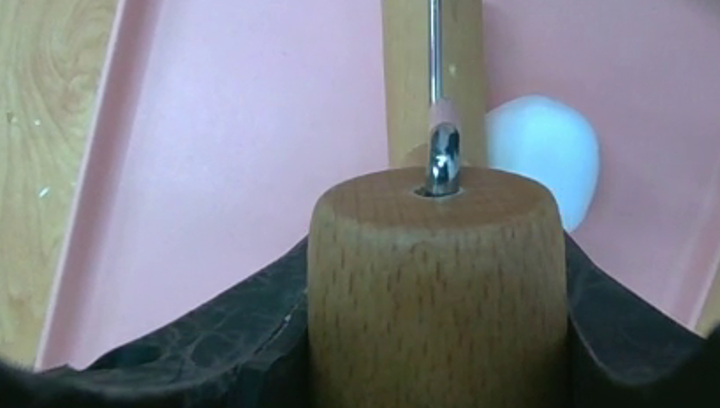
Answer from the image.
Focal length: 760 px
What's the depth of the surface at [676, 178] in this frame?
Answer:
0.26 m.
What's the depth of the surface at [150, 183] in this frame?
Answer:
0.28 m.
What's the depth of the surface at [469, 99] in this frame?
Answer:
0.21 m.
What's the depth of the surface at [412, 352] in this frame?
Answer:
0.08 m.
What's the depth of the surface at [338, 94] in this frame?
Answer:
0.27 m.
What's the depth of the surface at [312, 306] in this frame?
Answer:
0.09 m.
